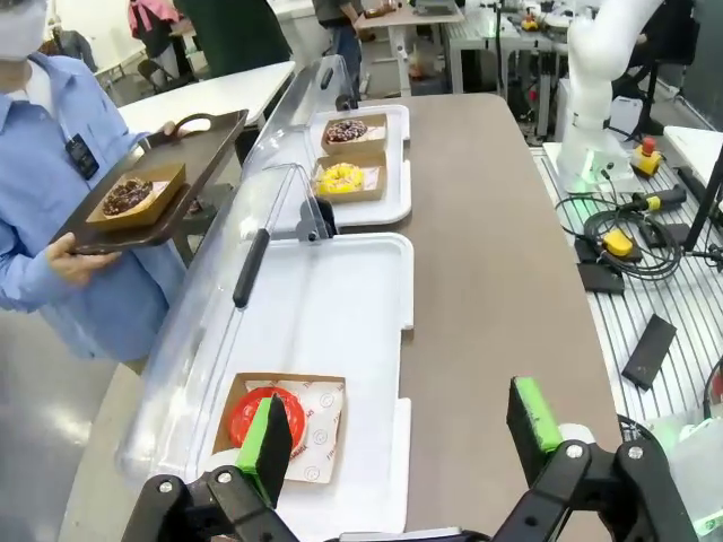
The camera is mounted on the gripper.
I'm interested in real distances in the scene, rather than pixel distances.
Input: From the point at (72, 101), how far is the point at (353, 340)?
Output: 57.5 centimeters
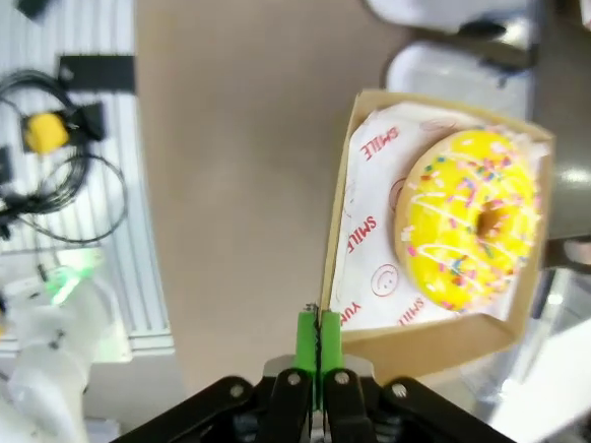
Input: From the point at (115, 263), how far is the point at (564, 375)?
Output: 114.7 centimeters
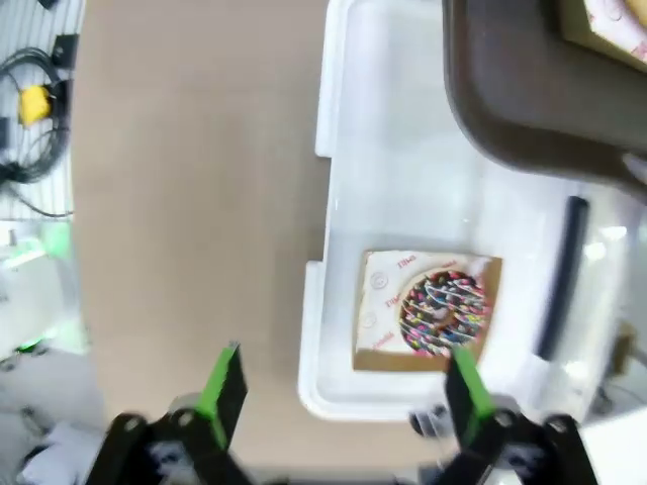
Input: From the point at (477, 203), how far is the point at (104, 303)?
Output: 41.8 centimeters
